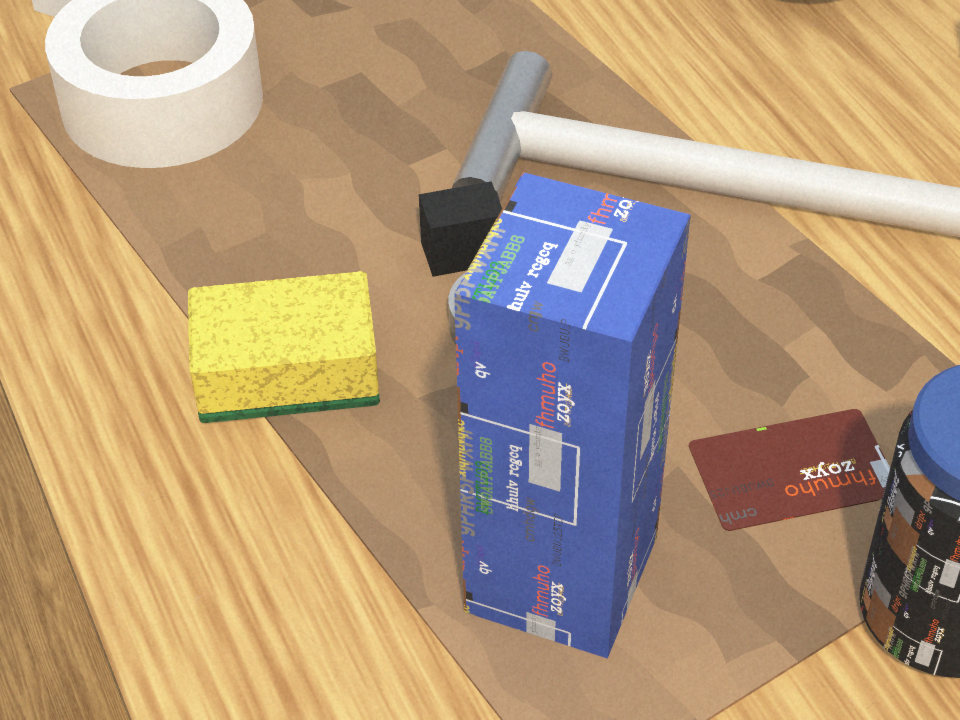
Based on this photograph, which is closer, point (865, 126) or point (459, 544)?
point (459, 544)

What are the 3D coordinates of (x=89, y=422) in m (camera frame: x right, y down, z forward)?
(-0.187, 0.030, 0.841)

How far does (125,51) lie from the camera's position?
1.011m

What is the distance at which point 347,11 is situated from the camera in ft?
3.465

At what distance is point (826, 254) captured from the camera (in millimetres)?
910

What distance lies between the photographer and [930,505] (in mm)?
666

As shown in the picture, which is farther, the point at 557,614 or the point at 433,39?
the point at 433,39

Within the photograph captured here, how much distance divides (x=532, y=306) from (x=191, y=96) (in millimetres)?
385

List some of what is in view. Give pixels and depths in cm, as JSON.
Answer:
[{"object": "box", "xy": [565, 406], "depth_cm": 63.8}, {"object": "hammer", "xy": [686, 161], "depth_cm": 92.7}]

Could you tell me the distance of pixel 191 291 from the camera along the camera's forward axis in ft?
2.765

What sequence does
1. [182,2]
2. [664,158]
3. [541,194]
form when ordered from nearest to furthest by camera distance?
[541,194]
[664,158]
[182,2]

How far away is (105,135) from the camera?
3.118ft

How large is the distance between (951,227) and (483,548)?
33.5 cm

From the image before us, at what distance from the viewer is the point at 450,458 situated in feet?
2.692

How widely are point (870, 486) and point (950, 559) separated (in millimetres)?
130

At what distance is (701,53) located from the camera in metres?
1.029

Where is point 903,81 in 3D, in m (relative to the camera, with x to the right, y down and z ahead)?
(0.243, -0.160, 1.009)

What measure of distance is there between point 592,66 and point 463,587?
38.6 cm
